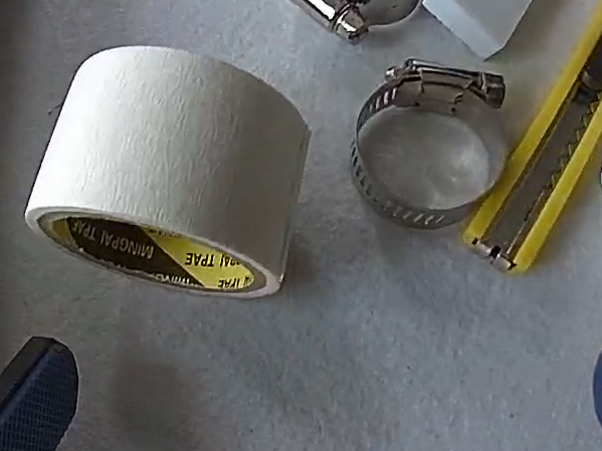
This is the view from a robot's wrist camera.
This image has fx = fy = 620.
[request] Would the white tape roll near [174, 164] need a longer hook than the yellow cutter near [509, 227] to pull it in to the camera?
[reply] no
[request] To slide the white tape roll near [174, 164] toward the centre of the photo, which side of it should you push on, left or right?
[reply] left
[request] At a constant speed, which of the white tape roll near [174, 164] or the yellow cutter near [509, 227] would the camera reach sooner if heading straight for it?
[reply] the white tape roll
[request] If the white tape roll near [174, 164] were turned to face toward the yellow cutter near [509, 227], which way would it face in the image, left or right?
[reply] right
